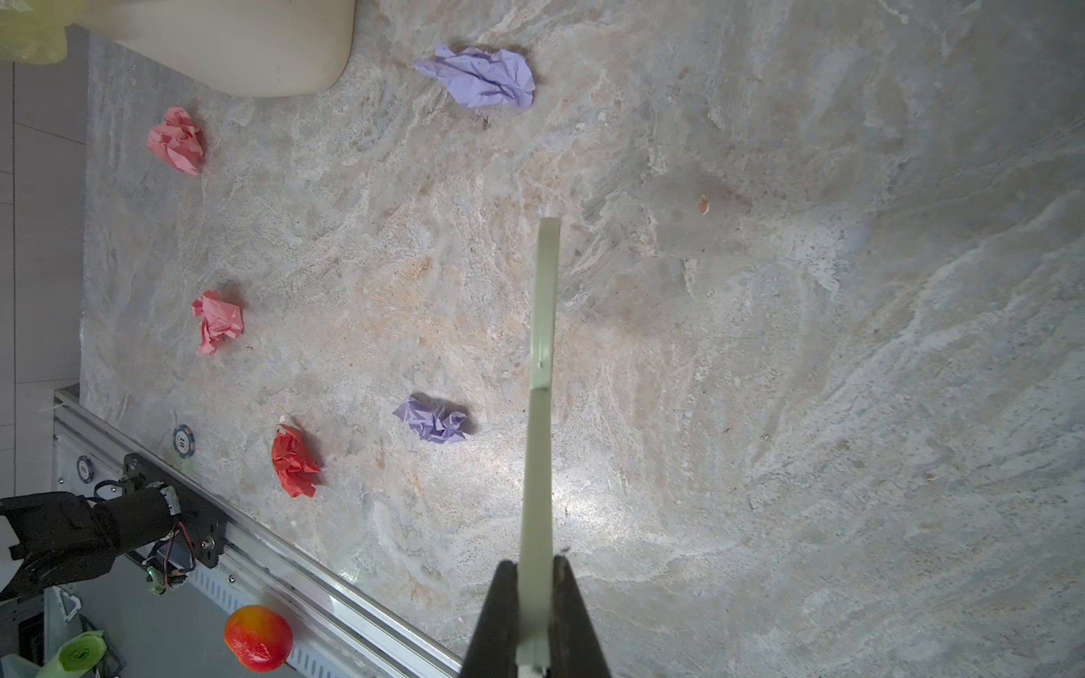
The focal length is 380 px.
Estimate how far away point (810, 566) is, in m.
0.25
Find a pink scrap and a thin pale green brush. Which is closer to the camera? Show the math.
Pink scrap: at (220, 314), depth ≈ 41.1 cm
Thin pale green brush: at (537, 530), depth ≈ 8.7 cm
Compare the depths: 8.7 < 41.1
Answer: thin pale green brush
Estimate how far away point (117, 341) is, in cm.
52.4
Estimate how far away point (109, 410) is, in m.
0.55
